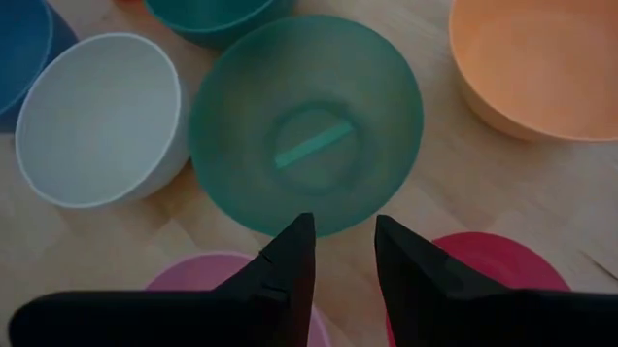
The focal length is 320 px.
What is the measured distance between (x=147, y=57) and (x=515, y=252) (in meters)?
0.33

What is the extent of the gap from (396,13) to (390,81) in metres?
0.11

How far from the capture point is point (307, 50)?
0.838 ft

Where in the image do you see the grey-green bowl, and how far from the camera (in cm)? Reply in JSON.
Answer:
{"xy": [309, 135], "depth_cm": 28.9}

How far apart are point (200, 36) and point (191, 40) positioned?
0.063ft

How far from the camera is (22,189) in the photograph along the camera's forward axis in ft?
1.13

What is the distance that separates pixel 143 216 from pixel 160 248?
38mm

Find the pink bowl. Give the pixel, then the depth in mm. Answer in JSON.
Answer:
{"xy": [197, 275], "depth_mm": 227}

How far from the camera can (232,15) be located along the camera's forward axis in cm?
33.4

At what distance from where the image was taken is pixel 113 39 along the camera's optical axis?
0.27m

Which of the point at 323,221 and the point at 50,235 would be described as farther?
the point at 50,235

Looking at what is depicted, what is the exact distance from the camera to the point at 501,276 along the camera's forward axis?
0.773 ft

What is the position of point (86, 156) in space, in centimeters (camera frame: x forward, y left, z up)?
(31.0, 21.9, 1.7)

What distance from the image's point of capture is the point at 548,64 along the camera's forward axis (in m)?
0.27

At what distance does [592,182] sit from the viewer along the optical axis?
24.8 centimetres

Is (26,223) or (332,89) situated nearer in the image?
(332,89)

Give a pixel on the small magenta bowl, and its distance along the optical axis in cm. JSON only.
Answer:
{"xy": [498, 260], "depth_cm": 23.2}

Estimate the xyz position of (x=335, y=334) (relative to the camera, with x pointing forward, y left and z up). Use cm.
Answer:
(25.3, -2.2, -13.0)

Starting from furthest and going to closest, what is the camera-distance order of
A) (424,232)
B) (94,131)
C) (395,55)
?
1. (94,131)
2. (424,232)
3. (395,55)

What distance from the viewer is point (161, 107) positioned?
0.31 metres
